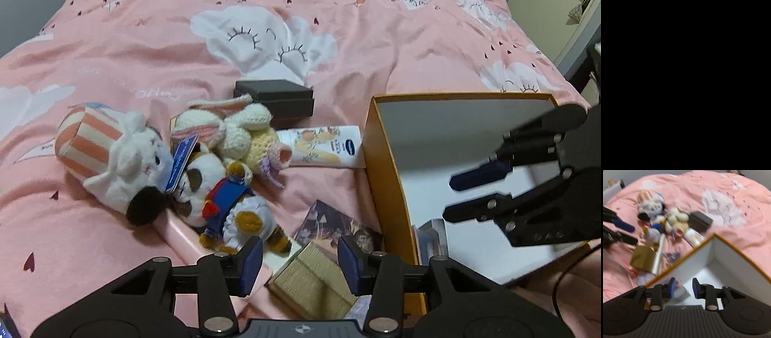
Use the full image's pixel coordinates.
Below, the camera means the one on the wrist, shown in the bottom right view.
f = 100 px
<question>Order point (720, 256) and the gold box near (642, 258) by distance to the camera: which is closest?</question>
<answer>the gold box near (642, 258)</answer>
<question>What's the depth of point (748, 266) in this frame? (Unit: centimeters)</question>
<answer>17.1 cm</answer>
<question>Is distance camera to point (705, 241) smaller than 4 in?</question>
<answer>no</answer>
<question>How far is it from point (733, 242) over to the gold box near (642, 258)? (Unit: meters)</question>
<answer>0.263 m</answer>
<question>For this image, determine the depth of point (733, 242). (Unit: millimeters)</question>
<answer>279 mm</answer>
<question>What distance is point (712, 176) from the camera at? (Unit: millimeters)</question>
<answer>560 mm</answer>
